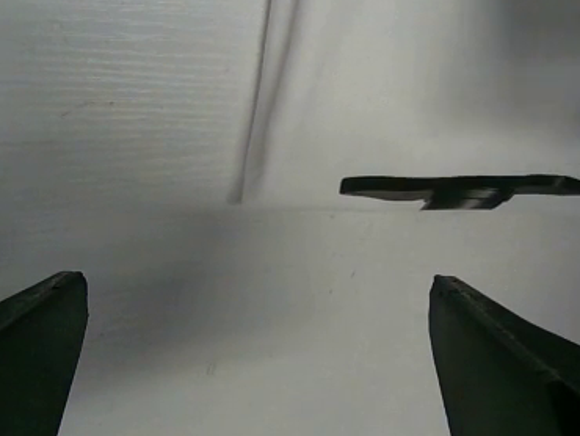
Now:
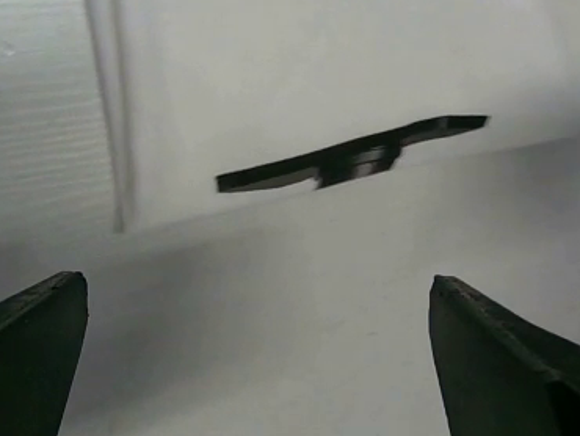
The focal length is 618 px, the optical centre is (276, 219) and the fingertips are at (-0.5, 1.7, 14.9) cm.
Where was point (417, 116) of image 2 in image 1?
[537, 170]
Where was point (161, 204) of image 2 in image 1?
[285, 188]
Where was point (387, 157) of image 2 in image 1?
[497, 199]
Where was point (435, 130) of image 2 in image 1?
[548, 187]
